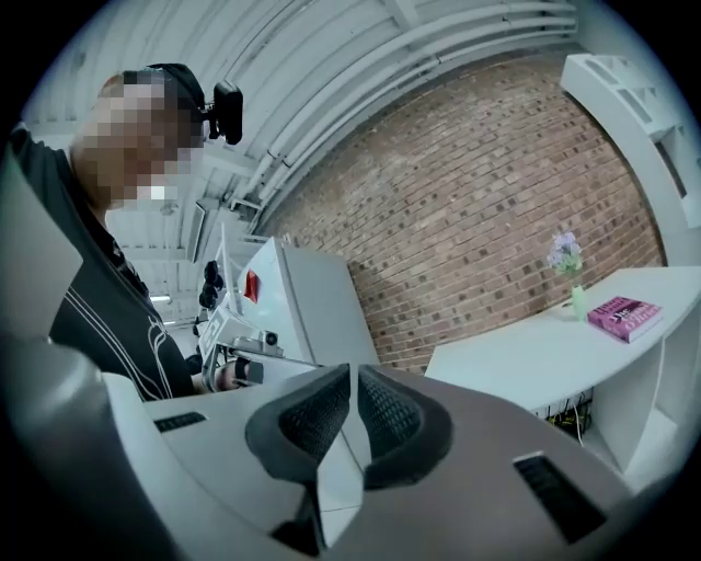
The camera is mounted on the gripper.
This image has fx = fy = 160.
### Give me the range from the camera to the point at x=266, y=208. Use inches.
78.0 inches.

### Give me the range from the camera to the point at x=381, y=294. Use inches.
45.3 inches.

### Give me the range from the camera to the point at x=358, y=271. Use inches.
49.3 inches.

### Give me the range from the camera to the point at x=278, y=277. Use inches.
28.4 inches.

